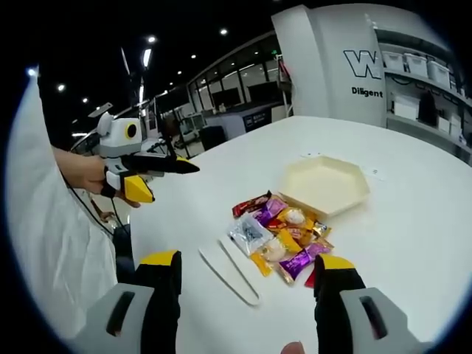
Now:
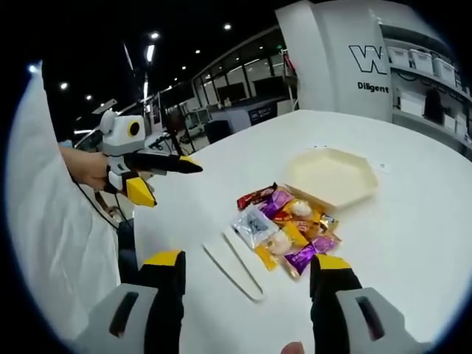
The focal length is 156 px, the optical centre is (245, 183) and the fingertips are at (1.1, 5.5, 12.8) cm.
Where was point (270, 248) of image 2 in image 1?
[265, 254]
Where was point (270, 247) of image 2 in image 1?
[265, 254]
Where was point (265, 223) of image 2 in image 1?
[260, 230]
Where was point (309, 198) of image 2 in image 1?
[302, 206]
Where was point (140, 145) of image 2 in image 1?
[137, 148]
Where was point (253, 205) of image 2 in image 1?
[248, 213]
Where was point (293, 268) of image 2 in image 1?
[287, 274]
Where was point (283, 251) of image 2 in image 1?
[278, 257]
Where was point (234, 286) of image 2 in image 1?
[231, 291]
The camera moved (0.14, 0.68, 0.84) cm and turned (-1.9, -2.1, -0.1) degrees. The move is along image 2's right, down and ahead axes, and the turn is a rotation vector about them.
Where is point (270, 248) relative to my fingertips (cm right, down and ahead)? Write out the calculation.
Match in image 1: (265, 254)
Lens distortion: small
Corrected for the turn = (265, 254) rotated by (1.9, 2.1, 0.1) degrees = (270, 248)
Shift in x = 270 − 270 = 0 px, too small to triangulate
Depth by eye ≈ 21.4 cm
Right of the camera ≈ 3.6 cm
Down from the camera ≈ 9.5 cm
From the fingertips = (right, down, depth) − fingertips = (3.6, 9.5, 21.4) − (1.1, 5.5, 12.8) = (2.5, 4.0, 8.6) cm
Between the fingers? no
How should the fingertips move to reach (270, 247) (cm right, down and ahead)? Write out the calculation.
Match in image 1: (265, 254)
Lens distortion: small
Corrected for the turn = (265, 254) rotated by (1.9, 2.1, 0.1) degrees = (270, 248)
Shift in y = 248 − 247 = 1 px, too small to triangulate
Depth by eye ≈ 21.4 cm
Right of the camera ≈ 3.6 cm
Down from the camera ≈ 9.3 cm
From the fingertips = (right, down, depth) − fingertips = (3.6, 9.3, 21.4) − (1.1, 5.5, 12.8) = (2.5, 3.8, 8.6) cm
Between the fingers? no
